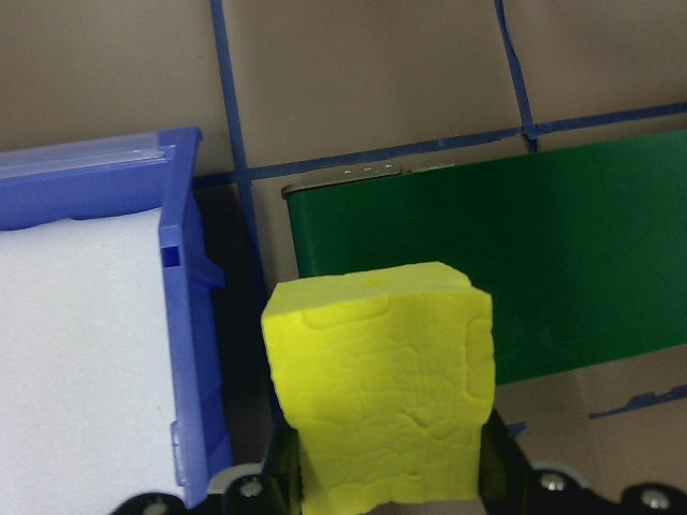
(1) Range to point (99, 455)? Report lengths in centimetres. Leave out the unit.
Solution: 32.4
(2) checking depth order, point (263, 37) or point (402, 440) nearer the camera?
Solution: point (402, 440)
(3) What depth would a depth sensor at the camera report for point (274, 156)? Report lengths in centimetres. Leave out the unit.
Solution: 39.8
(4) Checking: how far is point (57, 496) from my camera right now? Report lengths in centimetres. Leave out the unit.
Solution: 31.8
